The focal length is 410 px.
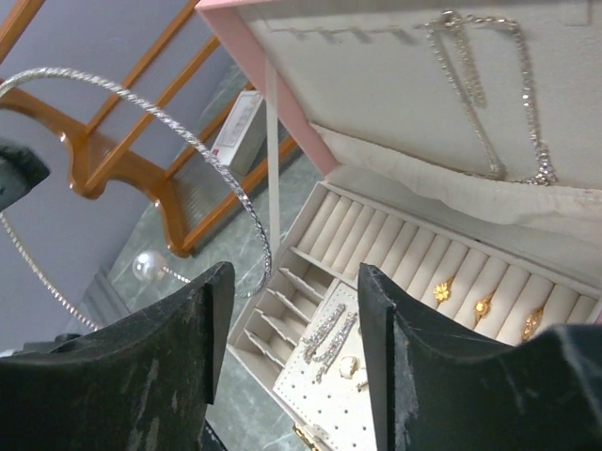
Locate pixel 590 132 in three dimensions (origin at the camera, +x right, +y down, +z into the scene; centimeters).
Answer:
(11.5, -3.7, 15.8)

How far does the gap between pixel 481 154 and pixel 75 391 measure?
21.6 cm

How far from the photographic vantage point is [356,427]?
0.25 meters

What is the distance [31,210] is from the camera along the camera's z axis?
640 mm

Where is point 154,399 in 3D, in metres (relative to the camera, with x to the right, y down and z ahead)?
(-0.026, 0.031, 0.073)

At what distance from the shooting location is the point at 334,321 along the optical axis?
0.30 metres

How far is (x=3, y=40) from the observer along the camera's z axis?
0.40 m

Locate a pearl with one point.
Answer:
(148,266)

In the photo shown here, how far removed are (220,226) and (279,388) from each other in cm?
29.9

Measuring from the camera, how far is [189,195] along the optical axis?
633mm

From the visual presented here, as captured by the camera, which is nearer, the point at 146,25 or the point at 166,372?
the point at 166,372

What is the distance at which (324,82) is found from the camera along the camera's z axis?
26.2 cm

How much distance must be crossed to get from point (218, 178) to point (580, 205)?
48.9cm

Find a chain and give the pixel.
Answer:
[474,83]

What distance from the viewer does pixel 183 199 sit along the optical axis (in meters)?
0.64

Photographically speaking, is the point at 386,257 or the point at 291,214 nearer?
the point at 386,257

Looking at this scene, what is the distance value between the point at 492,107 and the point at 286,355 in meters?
0.23

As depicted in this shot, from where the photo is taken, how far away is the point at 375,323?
0.10m

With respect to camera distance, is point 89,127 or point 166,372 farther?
point 89,127
